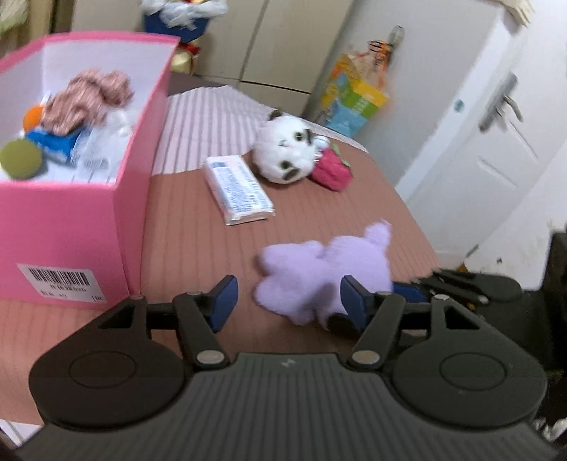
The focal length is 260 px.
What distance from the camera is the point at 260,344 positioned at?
0.537ft

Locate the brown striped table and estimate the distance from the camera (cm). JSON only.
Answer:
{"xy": [185, 241], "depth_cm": 19.9}

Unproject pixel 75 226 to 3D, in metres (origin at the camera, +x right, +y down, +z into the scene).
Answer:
(-0.080, 0.003, 0.077)

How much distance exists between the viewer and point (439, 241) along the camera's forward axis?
1046 millimetres

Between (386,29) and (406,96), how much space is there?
31.0cm

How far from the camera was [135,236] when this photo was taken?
134 mm

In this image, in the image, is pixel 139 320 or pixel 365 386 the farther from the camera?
pixel 139 320

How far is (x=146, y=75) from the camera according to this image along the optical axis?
0.861 feet

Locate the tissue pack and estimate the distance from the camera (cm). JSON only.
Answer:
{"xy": [238, 190], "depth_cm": 23.1}

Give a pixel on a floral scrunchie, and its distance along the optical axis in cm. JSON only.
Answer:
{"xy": [90, 98], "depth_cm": 16.4}

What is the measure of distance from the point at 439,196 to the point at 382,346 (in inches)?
35.12

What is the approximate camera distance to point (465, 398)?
0.127 feet

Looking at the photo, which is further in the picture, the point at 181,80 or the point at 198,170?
the point at 181,80

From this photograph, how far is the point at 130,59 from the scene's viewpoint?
23.9cm

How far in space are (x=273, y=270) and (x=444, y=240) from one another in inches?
44.30

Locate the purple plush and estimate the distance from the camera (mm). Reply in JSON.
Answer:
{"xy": [326, 270], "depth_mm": 175}

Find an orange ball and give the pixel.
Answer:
(33, 117)

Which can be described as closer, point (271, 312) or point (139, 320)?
point (139, 320)

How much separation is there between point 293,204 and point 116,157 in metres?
0.187

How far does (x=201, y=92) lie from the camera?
380mm

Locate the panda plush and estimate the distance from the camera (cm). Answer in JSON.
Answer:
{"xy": [286, 150], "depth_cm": 25.2}

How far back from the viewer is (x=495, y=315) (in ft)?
0.424

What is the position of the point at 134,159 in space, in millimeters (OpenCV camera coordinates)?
(-72, -28, 109)
